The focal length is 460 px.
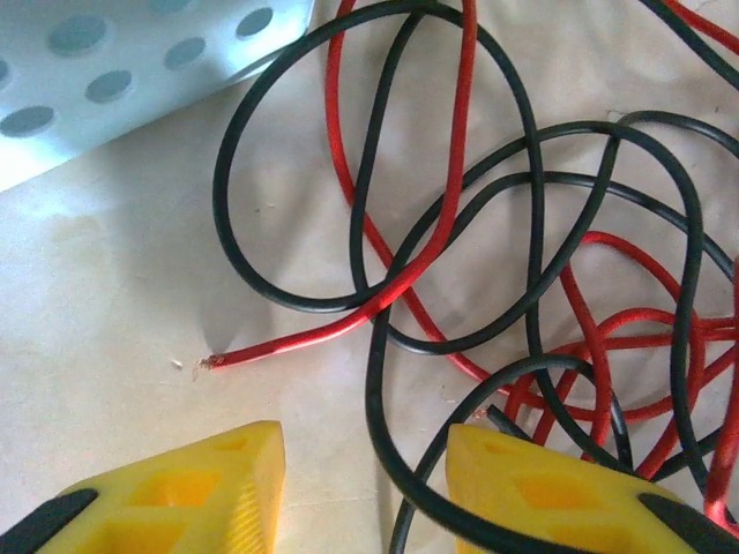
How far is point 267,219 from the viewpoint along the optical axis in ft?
0.352

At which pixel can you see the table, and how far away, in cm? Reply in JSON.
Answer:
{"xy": [105, 290], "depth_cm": 9.8}

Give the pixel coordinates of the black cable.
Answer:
[221, 173]

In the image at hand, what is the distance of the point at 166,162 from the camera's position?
0.340ft

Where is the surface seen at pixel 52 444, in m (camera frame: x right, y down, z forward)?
(-0.064, 0.034, 0.093)

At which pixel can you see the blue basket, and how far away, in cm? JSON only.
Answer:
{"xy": [151, 115], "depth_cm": 9.7}

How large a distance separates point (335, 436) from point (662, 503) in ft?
0.211

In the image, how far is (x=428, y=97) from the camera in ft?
0.393

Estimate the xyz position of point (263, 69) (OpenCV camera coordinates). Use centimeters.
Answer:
(-2.3, -4.9, 10.6)

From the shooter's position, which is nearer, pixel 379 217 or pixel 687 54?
pixel 379 217

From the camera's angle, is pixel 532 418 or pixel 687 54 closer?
pixel 532 418

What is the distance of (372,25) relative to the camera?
119mm

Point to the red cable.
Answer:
(461, 115)

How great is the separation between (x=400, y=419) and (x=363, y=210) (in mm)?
51

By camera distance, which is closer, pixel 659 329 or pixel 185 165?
pixel 185 165

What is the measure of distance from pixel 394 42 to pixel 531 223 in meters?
0.059

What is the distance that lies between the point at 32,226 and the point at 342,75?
3.13 inches

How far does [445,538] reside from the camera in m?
0.107

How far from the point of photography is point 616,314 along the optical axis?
11.9 cm

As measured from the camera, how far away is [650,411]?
4.72 inches

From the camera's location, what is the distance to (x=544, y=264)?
0.121 meters
